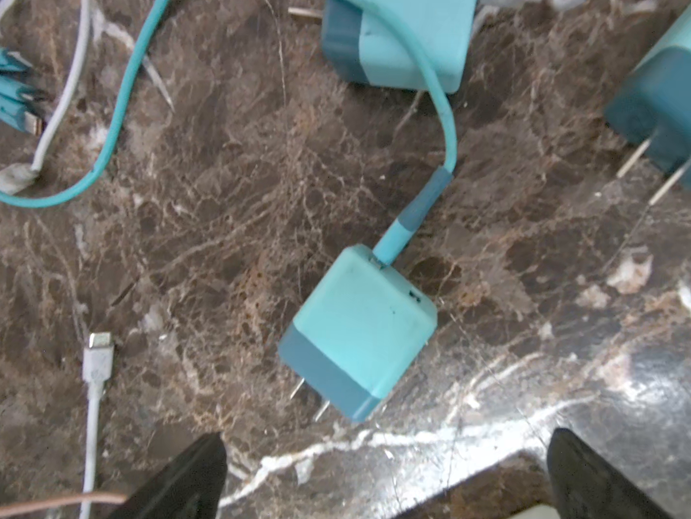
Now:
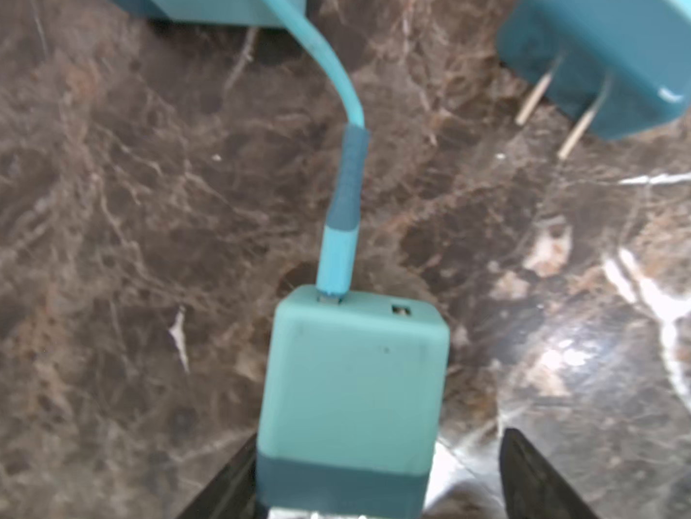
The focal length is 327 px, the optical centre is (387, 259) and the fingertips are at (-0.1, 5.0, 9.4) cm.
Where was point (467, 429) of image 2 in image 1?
[542, 405]
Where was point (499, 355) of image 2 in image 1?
[577, 350]
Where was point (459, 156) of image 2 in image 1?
[563, 191]
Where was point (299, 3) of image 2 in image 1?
[455, 74]
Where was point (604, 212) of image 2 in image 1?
[685, 248]
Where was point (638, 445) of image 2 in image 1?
out of view
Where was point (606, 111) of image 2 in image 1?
out of view
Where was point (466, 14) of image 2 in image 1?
[582, 86]
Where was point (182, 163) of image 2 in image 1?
[358, 179]
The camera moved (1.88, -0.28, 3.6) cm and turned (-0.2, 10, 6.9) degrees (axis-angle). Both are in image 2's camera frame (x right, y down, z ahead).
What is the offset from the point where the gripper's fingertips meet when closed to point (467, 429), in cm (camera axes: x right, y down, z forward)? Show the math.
Same point in image 1: (542, 405)
Lens distortion: small
Without the rotation = (542, 405) rotated by (0.2, -10, -6.9) degrees = (492, 379)
Parallax in y = 379 - 429 = -50 px
Pixels from centre = 379 - 259 = 120 px
Depth = (focal length × move down - pixels from centre × move ahead) / parallax = (327 × (-0.28) - 120 × 3.6) / (-50) = (-91.56 - 432) / (-50) = -523.56 / (-50) = 10.5 cm
Right of the camera ≈ 2.6 cm
Down from the camera ≈ 5.1 cm
Offset = (right, down, depth) - fingertips = (2.6, 5.1, 10.5) - (-0.1, 5.0, 9.4) = (2.7, 0.1, 1.1) cm
Between the fingers? maybe
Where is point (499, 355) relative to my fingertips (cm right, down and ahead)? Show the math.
Same point in image 1: (577, 350)
Lens distortion: small
Without the rotation = (577, 350) rotated by (0.2, -10, -6.9) degrees = (515, 323)
Parallax in y = 323 - 355 = -32 px
Pixels from centre = 323 - 259 = 64 px
Depth = (focal length × move down - pixels from centre × move ahead) / parallax = (327 × (-0.28) - 64 × 3.6) / (-32) = (-91.56 - 230.4) / (-32) = -321.96 / (-32) = 10.1 cm
Right of the camera ≈ 3.5 cm
Down from the camera ≈ 2.8 cm
Offset = (right, down, depth) - fingertips = (3.5, 2.8, 10.1) - (-0.1, 5.0, 9.4) = (3.6, -2.2, 0.7) cm
Between the fingers? no
